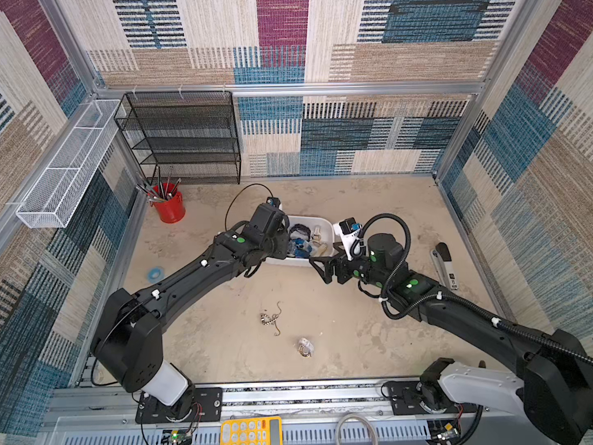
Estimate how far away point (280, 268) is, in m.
0.981
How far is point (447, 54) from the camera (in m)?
0.900
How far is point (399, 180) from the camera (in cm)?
124.1
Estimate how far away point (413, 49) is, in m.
0.887
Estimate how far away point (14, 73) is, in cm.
67.1
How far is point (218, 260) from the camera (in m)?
0.554
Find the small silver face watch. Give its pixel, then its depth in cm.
(306, 349), 78.8 cm
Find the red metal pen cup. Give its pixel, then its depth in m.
(171, 210), 1.066 m
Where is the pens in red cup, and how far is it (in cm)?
(162, 195), 106.6 cm
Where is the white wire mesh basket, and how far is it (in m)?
(53, 197), 0.722 m
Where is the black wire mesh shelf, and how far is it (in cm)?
(183, 135), 110.9 cm
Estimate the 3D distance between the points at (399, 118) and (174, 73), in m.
0.748
